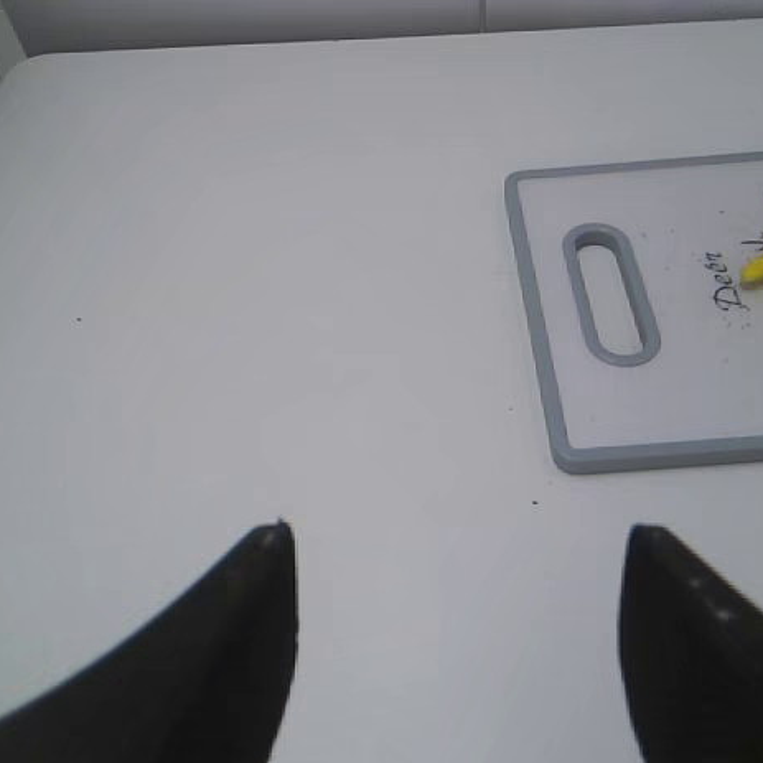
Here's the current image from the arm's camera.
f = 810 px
Could you estimate how far the slot handle is from the fingertips of the gripper (centimeters)? No need to be exact.

approximately 36 cm

how far from the cutting board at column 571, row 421 are the gripper tips right now
[centimeters] No need to be exact.

approximately 29 cm

